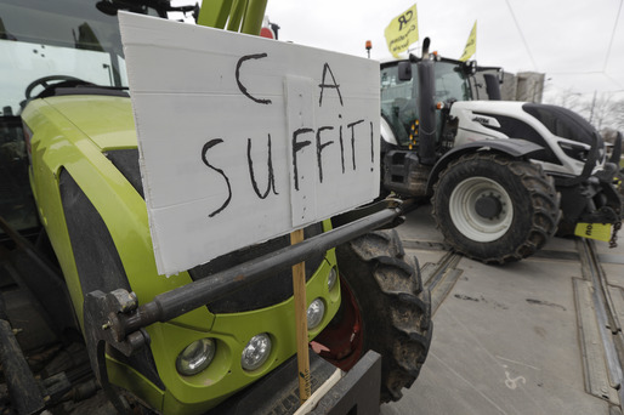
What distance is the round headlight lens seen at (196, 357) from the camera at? 129.7cm
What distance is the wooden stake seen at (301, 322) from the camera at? 142.9cm
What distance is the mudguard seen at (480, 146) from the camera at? 415.4cm
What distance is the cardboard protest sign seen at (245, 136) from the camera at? 111.7cm
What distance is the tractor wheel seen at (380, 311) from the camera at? 189.9cm
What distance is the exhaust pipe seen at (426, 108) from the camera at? 472.5cm
